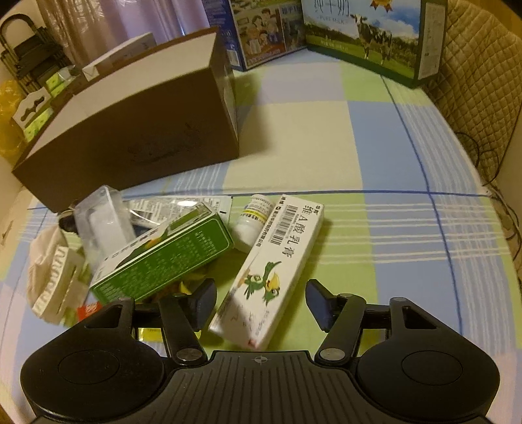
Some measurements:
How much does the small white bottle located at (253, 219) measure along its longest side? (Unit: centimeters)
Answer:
5 cm
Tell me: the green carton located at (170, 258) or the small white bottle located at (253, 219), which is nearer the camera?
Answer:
the green carton
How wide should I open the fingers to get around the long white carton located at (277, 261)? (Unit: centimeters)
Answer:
4 cm
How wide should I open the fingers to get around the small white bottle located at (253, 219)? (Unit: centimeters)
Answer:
2 cm
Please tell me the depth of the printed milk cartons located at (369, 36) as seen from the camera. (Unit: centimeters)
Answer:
30 cm
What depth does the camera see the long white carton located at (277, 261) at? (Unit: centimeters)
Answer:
17 cm
